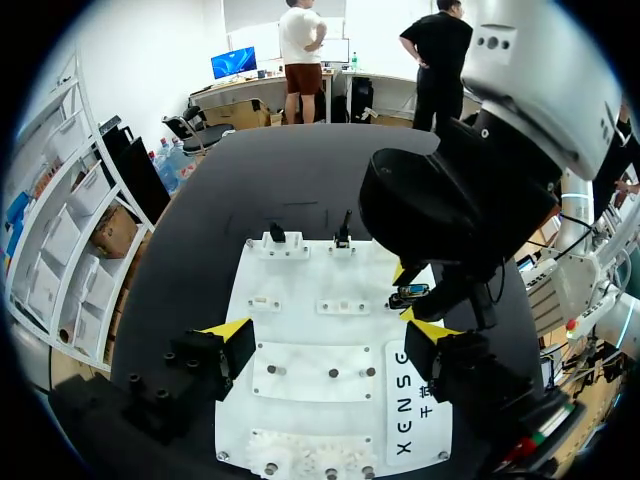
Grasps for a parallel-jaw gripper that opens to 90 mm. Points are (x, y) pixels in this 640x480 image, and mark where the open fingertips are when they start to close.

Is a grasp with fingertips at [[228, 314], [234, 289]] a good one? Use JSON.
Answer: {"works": false, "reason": "misses"}

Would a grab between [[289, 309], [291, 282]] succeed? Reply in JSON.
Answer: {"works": false, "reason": "misses"}

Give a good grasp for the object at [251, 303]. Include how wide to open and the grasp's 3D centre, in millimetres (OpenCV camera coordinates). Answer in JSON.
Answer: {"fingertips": [[261, 318], [266, 288]], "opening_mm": 38, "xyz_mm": [-76, 68, 230]}

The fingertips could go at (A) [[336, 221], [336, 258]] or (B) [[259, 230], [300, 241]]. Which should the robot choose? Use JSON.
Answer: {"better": "B", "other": "slips"}

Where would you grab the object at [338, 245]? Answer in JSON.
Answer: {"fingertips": [[315, 235], [367, 235]]}

